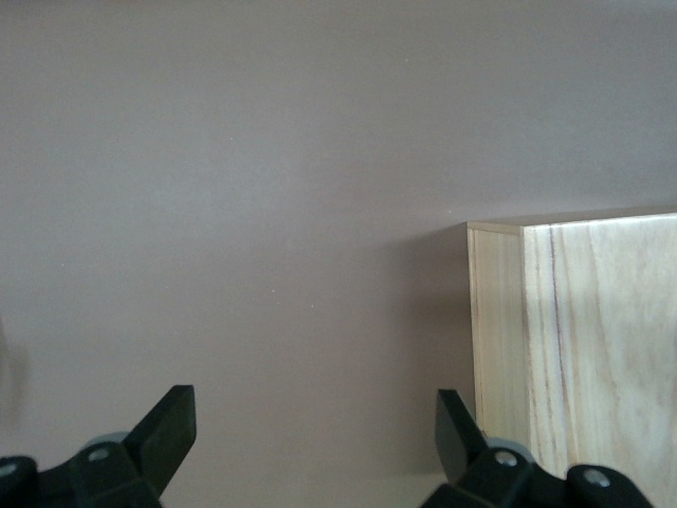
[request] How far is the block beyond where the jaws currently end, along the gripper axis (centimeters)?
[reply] 26.6 cm.
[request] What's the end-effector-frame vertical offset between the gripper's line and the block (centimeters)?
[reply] Up: 0.4 cm.
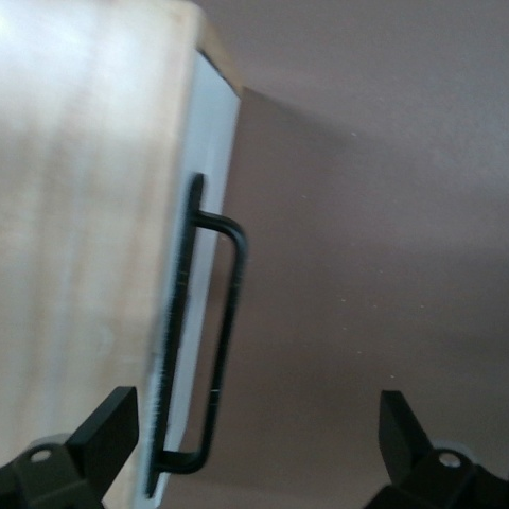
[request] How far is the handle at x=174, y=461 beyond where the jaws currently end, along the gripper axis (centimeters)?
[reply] 6.0 cm.
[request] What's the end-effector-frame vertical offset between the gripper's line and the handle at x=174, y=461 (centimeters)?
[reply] Down: 5.7 cm.
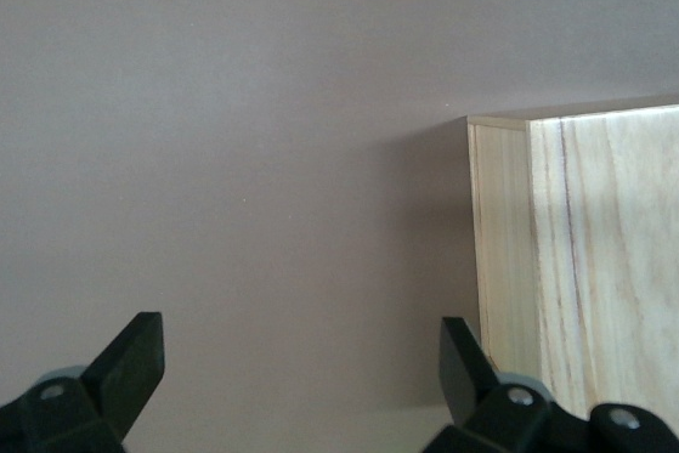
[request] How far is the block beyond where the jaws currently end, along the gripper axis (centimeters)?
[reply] 26.2 cm.
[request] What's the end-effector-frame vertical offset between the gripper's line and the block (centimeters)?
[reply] Up: 1.4 cm.
